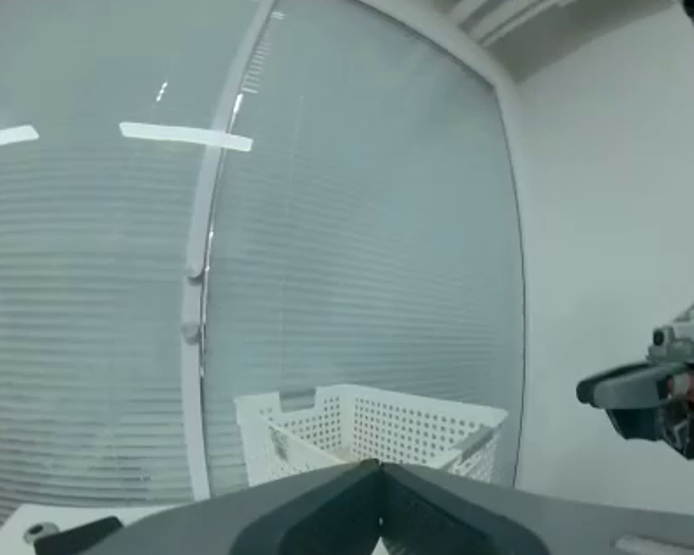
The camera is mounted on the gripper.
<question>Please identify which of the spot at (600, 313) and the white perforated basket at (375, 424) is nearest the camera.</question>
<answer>The white perforated basket at (375, 424)</answer>
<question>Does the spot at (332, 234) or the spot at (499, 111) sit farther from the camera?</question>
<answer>The spot at (499, 111)</answer>
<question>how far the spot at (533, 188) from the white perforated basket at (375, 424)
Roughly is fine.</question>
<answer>Around 1234 mm</answer>
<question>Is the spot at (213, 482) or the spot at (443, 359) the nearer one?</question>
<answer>The spot at (213, 482)</answer>
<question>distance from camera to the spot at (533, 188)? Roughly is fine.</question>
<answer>Around 1065 mm</answer>
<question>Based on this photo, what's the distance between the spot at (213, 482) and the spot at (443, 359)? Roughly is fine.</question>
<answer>Around 657 mm</answer>
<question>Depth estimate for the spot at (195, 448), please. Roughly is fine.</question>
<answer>Around 404 mm</answer>
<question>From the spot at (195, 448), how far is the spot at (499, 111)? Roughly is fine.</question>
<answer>Around 1841 mm</answer>
